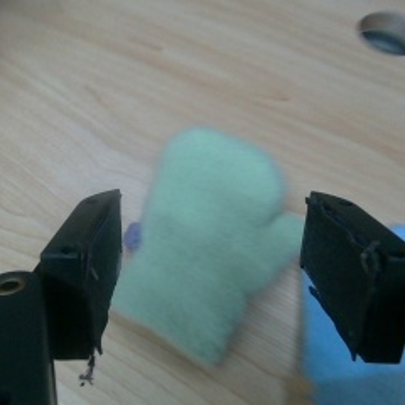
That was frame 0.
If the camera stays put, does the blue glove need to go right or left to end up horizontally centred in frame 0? Left.
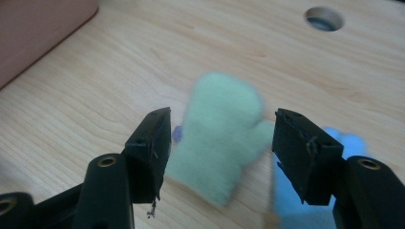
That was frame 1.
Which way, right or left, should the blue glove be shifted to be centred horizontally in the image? Left.
